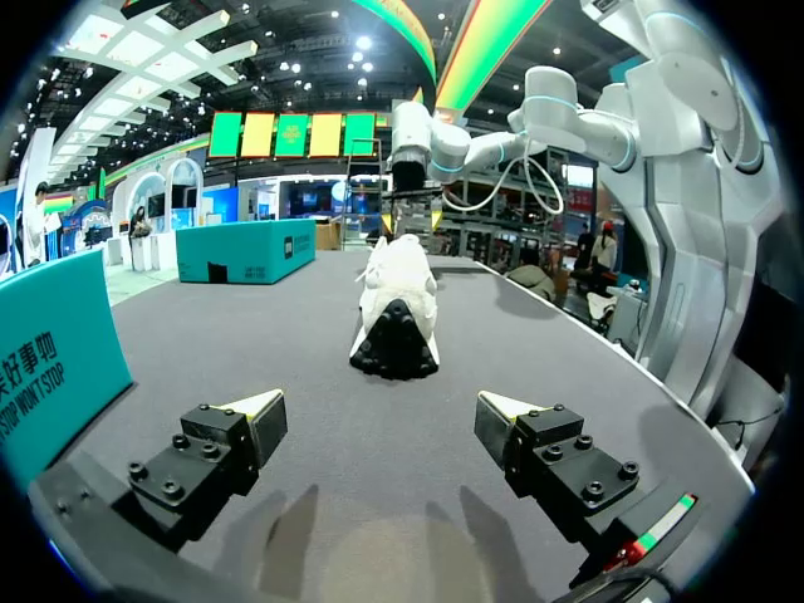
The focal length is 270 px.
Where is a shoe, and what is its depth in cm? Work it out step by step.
Location: (395, 346)
Edges: (390, 244), (395, 377)
Apparent size = sqrt((395 - 390)**2 + (377 - 244)**2) = 133 px
Physical size ~ 12.8 cm
Distance = focal length * physical size / apparent size = 270 * 12.8 / 133 = 26.0 cm
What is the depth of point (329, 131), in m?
5.027
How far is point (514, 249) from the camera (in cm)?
270.0
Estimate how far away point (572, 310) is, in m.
2.884
